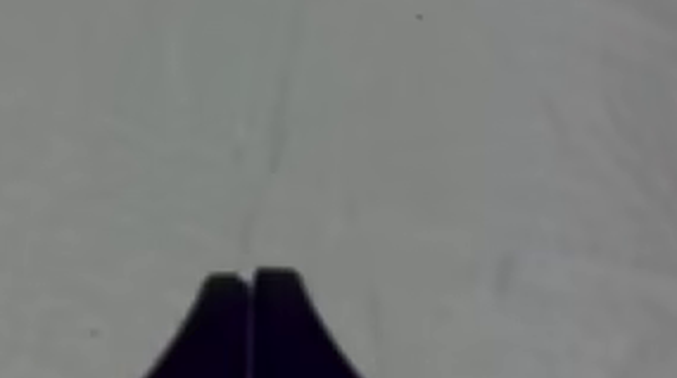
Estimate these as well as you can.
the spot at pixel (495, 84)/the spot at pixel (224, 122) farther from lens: the spot at pixel (495, 84)
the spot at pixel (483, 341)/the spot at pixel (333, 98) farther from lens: the spot at pixel (333, 98)
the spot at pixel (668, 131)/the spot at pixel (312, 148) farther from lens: the spot at pixel (668, 131)
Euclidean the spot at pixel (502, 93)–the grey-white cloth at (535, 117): 1.8 cm
